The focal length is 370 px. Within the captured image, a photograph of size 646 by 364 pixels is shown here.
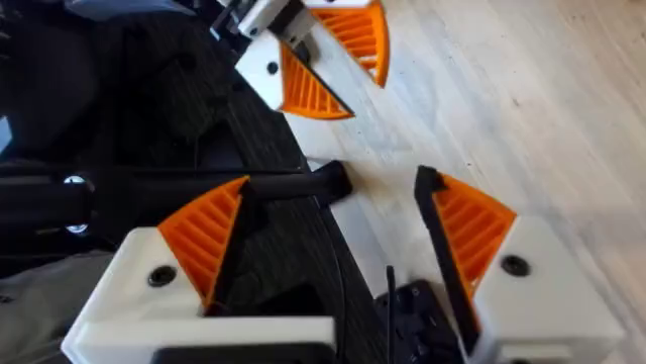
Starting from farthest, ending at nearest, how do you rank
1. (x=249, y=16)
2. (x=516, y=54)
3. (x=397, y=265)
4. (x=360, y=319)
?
(x=360, y=319), (x=397, y=265), (x=516, y=54), (x=249, y=16)

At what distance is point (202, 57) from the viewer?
1.724 meters

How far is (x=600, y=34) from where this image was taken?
35.3 cm

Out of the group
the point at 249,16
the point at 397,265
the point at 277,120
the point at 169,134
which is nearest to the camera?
the point at 249,16

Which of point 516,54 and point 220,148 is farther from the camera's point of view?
point 220,148

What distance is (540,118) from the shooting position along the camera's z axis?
0.372 m

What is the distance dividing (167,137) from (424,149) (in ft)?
5.412

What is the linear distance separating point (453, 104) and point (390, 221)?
15.1cm

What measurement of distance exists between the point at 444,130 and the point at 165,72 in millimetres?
1750

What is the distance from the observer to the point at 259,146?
5.157 feet

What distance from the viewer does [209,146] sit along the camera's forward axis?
1689mm

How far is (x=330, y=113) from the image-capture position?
27.4cm

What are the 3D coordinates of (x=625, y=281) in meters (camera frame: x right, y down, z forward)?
(0.275, 0.096, 0.340)

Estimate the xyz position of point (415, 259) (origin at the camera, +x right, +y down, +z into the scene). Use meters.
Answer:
(0.101, 0.094, 0.422)

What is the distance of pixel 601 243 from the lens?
348mm

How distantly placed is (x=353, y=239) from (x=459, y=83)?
21.7 centimetres

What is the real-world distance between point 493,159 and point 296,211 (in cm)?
114.9

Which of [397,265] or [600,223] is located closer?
[600,223]

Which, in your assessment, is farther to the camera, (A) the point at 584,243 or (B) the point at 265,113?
(B) the point at 265,113

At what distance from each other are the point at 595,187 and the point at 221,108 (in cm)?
153.7

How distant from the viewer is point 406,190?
42.8 centimetres

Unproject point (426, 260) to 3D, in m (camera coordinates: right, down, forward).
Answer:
(0.112, 0.094, 0.417)

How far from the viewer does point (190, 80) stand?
174.9 cm
